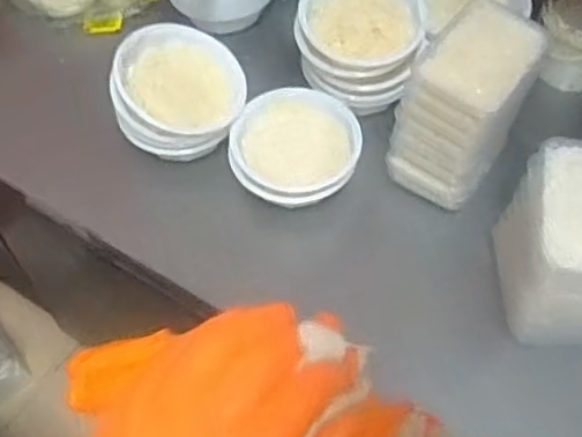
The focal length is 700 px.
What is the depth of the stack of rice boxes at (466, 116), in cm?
88.9
